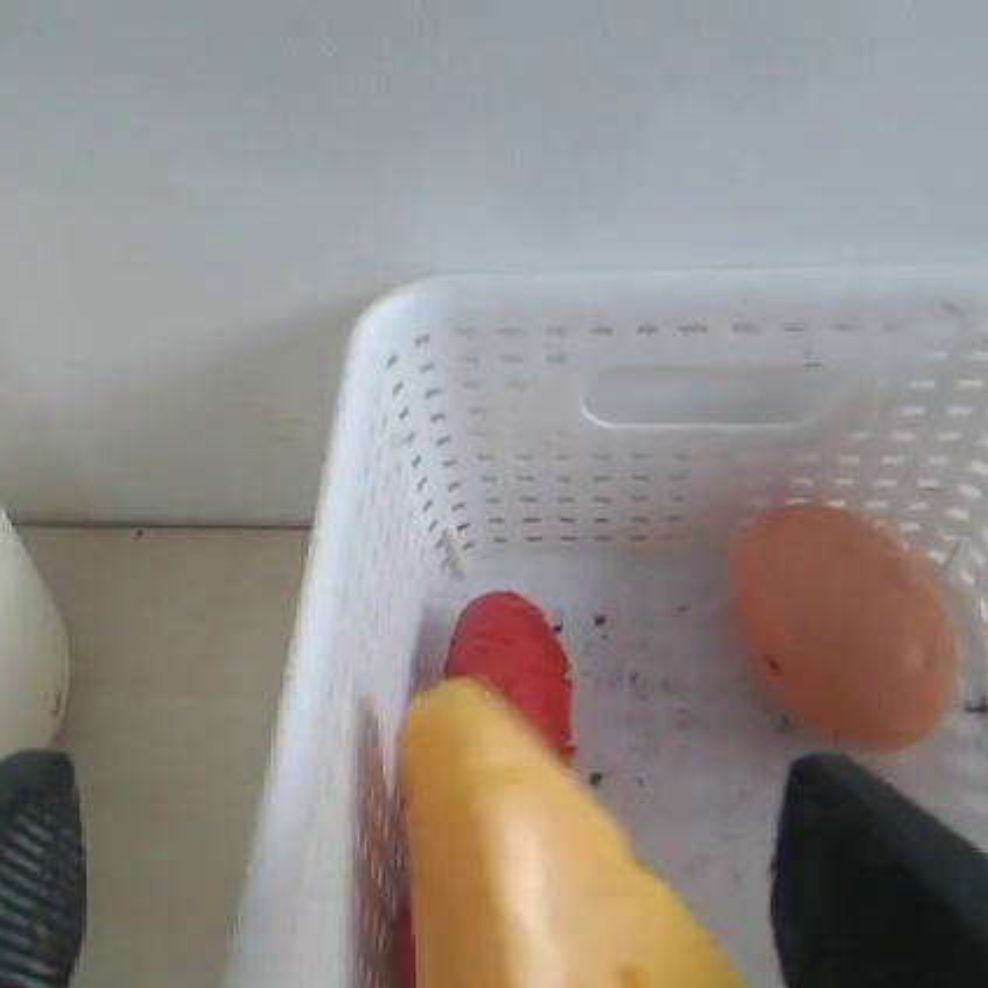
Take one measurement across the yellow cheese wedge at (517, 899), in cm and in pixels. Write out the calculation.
Physical size ≈ 4.3 cm
Edge pixels: (416, 984), (613, 819)
Size in the image = √((613 − 416)² + (984 − 819)²) = 257 px
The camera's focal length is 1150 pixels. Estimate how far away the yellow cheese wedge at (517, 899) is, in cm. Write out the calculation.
Distance = focal length × physical size / size in the image = 1150 × 4.3 / 257 = 19.2 cm
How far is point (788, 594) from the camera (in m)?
0.246
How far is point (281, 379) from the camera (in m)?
0.263
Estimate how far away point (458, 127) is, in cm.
20.3
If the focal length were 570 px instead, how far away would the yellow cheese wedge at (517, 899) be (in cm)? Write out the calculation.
Distance = focal length × physical size / size in the image = 570 × 4.3 / 257 = 9.5 cm
